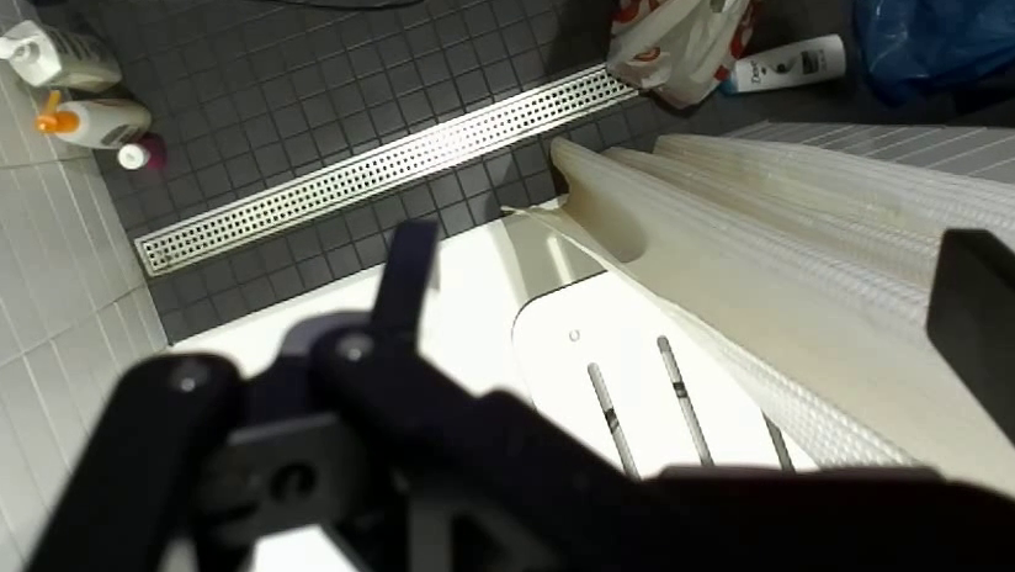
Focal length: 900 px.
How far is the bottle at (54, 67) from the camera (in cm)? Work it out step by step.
Real span ≈ 8.6 cm
Endpoints: (49, 88), (64, 31)
Span in pixels = √((64 − 49)² + (88 − 31)²) = 59 px
Depth = focal length × real span / span in pixels = 900 × 8.6 / 59 = 131.2 cm
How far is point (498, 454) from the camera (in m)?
0.087
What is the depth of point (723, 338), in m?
0.554
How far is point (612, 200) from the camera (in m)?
1.101
